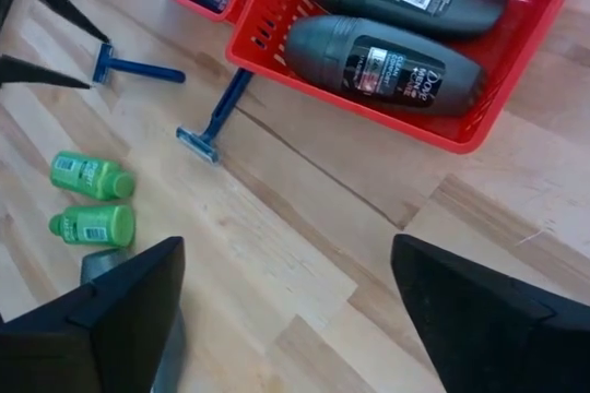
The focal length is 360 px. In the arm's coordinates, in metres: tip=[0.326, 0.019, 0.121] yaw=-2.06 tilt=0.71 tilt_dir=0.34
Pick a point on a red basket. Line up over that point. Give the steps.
Red basket: at (470, 133)
Where the gripper would land: (391, 243)
Offset right in the picture ≈ 0.046 m
Offset up in the picture ≈ 0.052 m
Picture right, in the arm's axes = (cos(yaw), sin(yaw)) = (cos(-2.06), sin(-2.06)) = (-0.470, -0.883)
Picture up, in the arm's axes = (-sin(yaw), cos(yaw)) = (0.883, -0.470)
Move = offset right * picture right + offset up * picture up = 0.046 * (-0.470, -0.883) + 0.052 * (0.883, -0.470) = (0.024, -0.065) m
Target = tip + move = (0.326, 0.019) + (0.024, -0.065) = (0.350, -0.046) m
Length of the move = sqrt(0.024^2 + (-0.065)^2) = 0.069 m
Lined up to begin with (within 0.02 m)? 0.069 >= 0.02, so no
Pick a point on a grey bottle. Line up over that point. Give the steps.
Grey bottle: at (385, 66)
Where the gripper would land: (391, 243)
Offset right in the picture ≈ 0.008 m
Offset up in the picture ≈ 0.096 m
Picture right, in the arm's axes = (cos(yaw), sin(yaw)) = (cos(-2.06), sin(-2.06)) = (-0.470, -0.883)
Picture up, in the arm's axes = (-sin(yaw), cos(yaw)) = (0.883, -0.470)
Move = offset right * picture right + offset up * picture up = 0.008 * (-0.470, -0.883) + 0.096 * (0.883, -0.470) = (0.081, -0.052) m
Target = tip + move = (0.326, 0.019) + (0.081, -0.052) = (0.407, -0.033) m
Length of the move = sqrt(0.081^2 + (-0.052)^2) = 0.096 m
Lined up to begin with (within 0.02 m)? 0.096 >= 0.02, so no
